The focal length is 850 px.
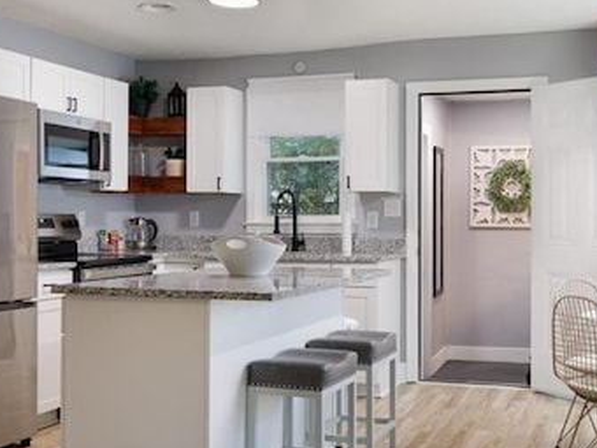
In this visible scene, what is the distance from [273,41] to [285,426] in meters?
3.18

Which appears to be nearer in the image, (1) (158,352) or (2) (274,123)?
(1) (158,352)

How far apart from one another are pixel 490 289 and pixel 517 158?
111 cm

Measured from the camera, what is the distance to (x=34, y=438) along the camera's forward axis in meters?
4.54

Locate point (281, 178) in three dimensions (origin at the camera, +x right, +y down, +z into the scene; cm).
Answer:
(-13, -35, 657)

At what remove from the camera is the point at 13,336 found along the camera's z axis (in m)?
4.26

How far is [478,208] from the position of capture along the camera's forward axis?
7.11 m

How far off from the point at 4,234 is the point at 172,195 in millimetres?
2650

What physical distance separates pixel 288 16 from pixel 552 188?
2013 millimetres

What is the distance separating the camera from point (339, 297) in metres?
4.44

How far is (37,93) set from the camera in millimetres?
5270

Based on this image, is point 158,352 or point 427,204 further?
point 427,204

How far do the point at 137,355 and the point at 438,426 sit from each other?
2.13 m

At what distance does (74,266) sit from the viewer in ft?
16.1

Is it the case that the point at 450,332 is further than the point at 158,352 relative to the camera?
Yes

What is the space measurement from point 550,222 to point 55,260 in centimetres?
309

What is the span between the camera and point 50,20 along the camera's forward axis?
5.47 meters

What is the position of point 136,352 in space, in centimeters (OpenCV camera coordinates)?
(-60, 47, 318)

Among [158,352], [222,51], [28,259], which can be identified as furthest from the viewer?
[222,51]

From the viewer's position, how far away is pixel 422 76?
601 cm

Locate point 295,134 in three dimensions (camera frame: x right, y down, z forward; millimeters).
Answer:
(-17, -674, 6423)

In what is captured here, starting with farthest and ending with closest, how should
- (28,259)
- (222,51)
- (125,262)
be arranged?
(222,51), (125,262), (28,259)

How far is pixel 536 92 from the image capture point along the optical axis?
553 cm
